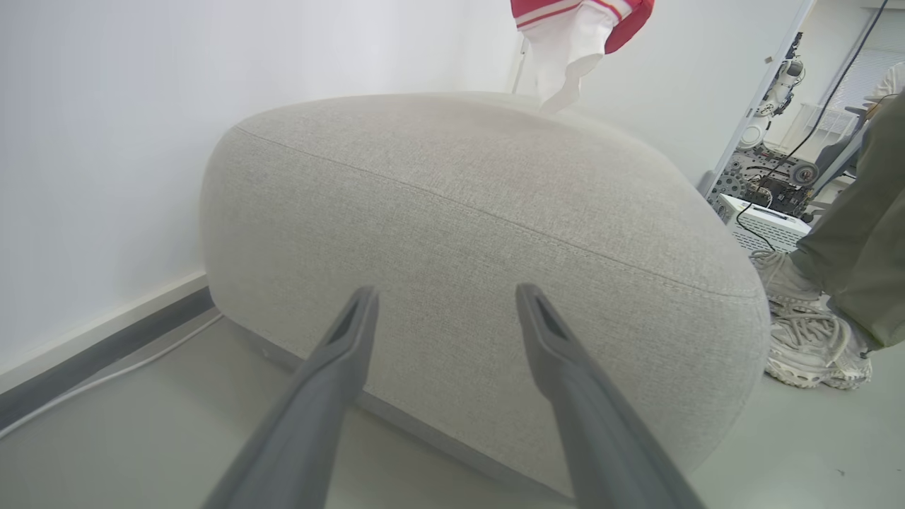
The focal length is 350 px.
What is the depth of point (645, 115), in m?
1.100
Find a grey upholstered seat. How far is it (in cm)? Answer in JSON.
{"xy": [441, 199], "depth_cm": 27.6}
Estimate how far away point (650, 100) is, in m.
1.076
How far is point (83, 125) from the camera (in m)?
0.334
